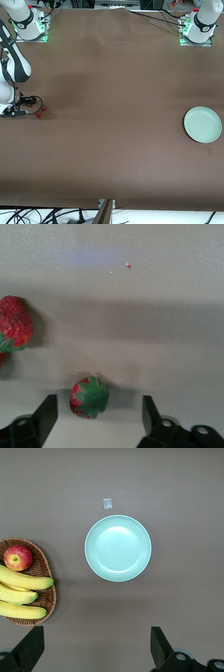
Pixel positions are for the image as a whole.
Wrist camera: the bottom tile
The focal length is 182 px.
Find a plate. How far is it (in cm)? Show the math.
Pixel: (118, 547)
Endpoints: (84, 548), (152, 548)
Size in pixels = 152 − 84 = 68 px
Physical size ≈ 19.9 cm
Depth = focal length × physical size / size in pixels = 182 × 19.9 / 68 = 53.3 cm
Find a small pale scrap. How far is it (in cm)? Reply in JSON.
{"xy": [107, 503], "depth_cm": 54.5}
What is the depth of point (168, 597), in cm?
57.4
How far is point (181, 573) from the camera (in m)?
0.563
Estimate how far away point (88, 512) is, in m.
0.550
